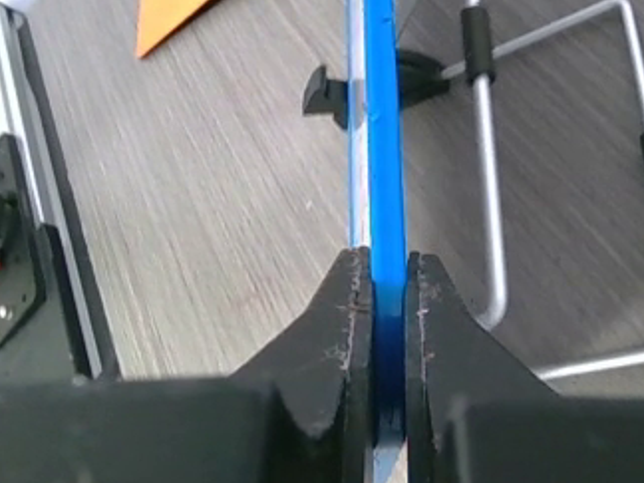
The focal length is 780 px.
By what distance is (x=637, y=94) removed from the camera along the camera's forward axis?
0.301 m

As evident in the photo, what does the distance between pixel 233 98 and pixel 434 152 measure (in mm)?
175

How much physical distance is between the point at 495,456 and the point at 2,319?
632mm

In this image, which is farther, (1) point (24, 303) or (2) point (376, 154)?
(1) point (24, 303)

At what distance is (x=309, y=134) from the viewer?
1.441 ft

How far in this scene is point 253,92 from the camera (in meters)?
0.487

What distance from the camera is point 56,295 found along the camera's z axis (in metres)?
0.581

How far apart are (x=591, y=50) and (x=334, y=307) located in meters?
0.256

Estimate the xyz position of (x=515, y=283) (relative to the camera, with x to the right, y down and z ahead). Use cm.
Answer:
(8.2, 1.7, 32.3)

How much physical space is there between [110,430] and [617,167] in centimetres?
29.6

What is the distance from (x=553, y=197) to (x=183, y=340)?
246 mm

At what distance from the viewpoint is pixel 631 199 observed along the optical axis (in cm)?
29.4

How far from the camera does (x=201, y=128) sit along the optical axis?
51.6 cm

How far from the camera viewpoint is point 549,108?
0.330 metres

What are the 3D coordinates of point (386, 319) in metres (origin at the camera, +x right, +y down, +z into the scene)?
(0.010, 0.012, 0.123)

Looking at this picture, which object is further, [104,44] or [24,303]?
[104,44]

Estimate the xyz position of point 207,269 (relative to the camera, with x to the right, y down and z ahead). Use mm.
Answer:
(-66, 16, 475)

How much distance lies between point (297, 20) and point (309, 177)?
0.110 meters

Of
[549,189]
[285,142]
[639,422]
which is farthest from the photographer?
[285,142]

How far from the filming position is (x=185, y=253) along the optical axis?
0.493m

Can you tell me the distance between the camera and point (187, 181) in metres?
0.512

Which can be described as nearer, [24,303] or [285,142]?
[285,142]

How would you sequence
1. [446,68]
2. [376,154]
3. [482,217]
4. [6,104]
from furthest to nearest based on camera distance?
[6,104], [446,68], [482,217], [376,154]
